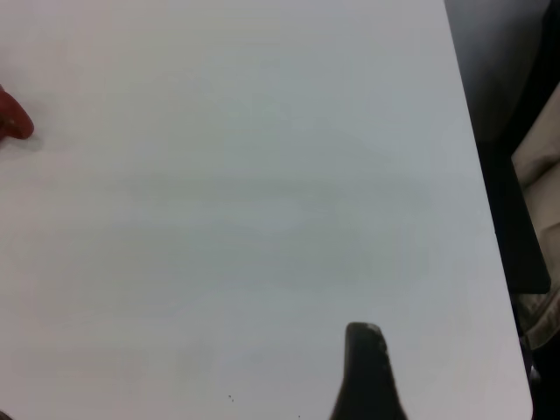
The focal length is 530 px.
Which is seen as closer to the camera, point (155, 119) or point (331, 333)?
point (331, 333)

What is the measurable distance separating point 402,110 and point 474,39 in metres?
0.57

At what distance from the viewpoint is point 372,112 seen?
59.7 cm

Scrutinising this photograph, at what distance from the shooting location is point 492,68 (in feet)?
3.64

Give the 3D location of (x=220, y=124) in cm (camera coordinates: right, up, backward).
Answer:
(-6.0, 9.9, -58.3)

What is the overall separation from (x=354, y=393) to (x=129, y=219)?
457 millimetres

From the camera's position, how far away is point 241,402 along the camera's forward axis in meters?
0.45

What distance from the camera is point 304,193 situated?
1.783 ft

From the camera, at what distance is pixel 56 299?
48.2 cm

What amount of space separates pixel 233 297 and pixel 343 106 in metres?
0.26

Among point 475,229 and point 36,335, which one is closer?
point 36,335

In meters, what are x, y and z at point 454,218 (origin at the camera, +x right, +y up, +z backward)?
(0.179, -0.004, -0.535)

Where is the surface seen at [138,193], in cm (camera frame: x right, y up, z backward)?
(-13.8, 2.1, -53.8)

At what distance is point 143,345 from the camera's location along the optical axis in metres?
0.47

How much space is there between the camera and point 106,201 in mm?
532

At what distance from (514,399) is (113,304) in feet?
1.17

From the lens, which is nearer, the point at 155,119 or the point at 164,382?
the point at 164,382

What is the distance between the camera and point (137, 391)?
0.45m

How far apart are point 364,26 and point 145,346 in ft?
1.50

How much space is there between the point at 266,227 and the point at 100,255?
16.0 cm

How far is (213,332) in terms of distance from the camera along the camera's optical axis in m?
0.47

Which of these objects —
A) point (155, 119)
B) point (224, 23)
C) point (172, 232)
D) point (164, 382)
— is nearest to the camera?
point (164, 382)

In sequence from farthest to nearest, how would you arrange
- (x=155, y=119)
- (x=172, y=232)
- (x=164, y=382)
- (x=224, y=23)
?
(x=224, y=23) → (x=155, y=119) → (x=172, y=232) → (x=164, y=382)
